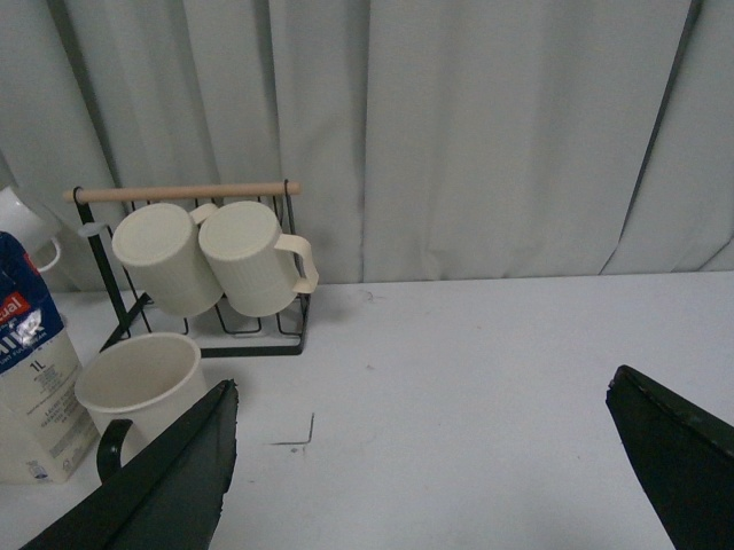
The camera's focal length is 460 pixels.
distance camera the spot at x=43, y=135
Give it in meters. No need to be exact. about 0.49 m
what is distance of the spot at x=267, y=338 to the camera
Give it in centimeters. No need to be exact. about 53 cm
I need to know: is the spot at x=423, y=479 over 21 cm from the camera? yes
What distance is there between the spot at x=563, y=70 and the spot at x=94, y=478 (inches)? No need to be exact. about 23 in
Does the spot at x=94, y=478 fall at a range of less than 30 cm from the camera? no
